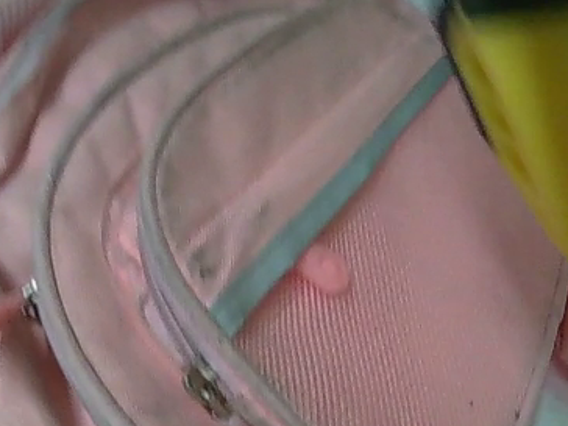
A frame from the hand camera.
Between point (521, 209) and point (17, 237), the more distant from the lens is point (521, 209).
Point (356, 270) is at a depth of 0.20 metres.
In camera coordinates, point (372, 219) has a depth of 0.21 metres.
